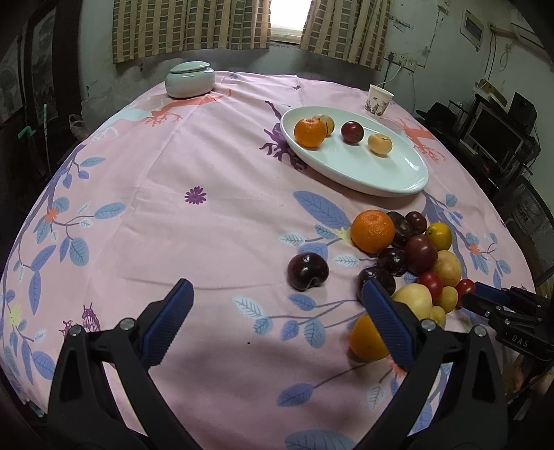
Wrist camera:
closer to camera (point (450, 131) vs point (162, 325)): point (162, 325)
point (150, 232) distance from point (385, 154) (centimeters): 38
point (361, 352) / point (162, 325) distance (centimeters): 13
